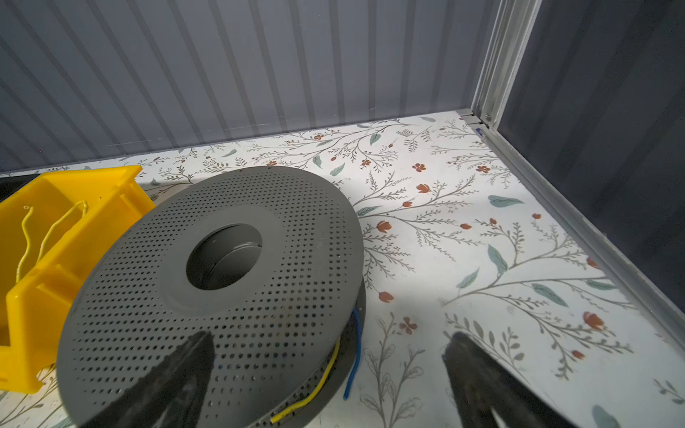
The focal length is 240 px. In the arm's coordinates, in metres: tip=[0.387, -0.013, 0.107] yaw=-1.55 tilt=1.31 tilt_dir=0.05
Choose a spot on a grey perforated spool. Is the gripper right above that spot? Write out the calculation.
Grey perforated spool: at (277, 318)
Spot straight below the gripper: (343, 405)
Gap right in the image ≈ -0.032 m
Gap up in the image ≈ 0.026 m
Image right, in the arm's axes = (cos(yaw), sin(yaw)) = (cos(-1.55), sin(-1.55)) = (0.021, -1.000)
Image up, in the arm's axes = (-sin(yaw), cos(yaw)) = (1.000, 0.021)
Move = gap right * image right + gap up * image up = -0.032 * (0.021, -1.000) + 0.026 * (1.000, 0.021) = (0.025, 0.033) m
Target = tip + move = (0.387, -0.013) + (0.025, 0.033) = (0.412, 0.020) m
Length of the move = sqrt(0.025^2 + 0.033^2) = 0.041 m
Lined up (within 0.02 m)? 0.041 >= 0.02, so no
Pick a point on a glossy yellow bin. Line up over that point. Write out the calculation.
Glossy yellow bin: at (53, 272)
Spot straight below the gripper: (343, 405)
Gap right in the image ≈ -0.201 m
Gap up in the image ≈ 0.065 m
Image right, in the arm's axes = (cos(yaw), sin(yaw)) = (cos(-1.55), sin(-1.55)) = (0.021, -1.000)
Image up, in the arm's axes = (-sin(yaw), cos(yaw)) = (1.000, 0.021)
Move = gap right * image right + gap up * image up = -0.201 * (0.021, -1.000) + 0.065 * (1.000, 0.021) = (0.061, 0.202) m
Target = tip + move = (0.387, -0.013) + (0.061, 0.202) = (0.448, 0.189) m
Length of the move = sqrt(0.061^2 + 0.202^2) = 0.211 m
Already lined up (within 0.02 m)? 0.211 >= 0.02, so no
